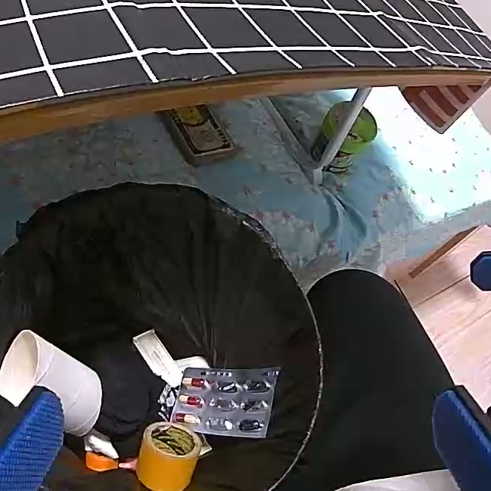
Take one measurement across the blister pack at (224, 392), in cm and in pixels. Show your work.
Real size ≈ 5.6 cm
Endpoints: (219, 435), (227, 369)
Size in the image = √((227 - 219)² + (435 - 369)²) = 66 px
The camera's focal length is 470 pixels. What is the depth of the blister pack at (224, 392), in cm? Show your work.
Depth = focal length × real size / size in the image = 470 × 5.6 / 66 = 39.9 cm
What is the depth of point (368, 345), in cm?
45.0
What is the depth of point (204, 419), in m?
0.371
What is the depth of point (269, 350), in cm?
36.1
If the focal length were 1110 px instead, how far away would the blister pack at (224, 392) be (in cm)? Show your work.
Depth = focal length × real size / size in the image = 1110 × 5.6 / 66 = 94.2 cm
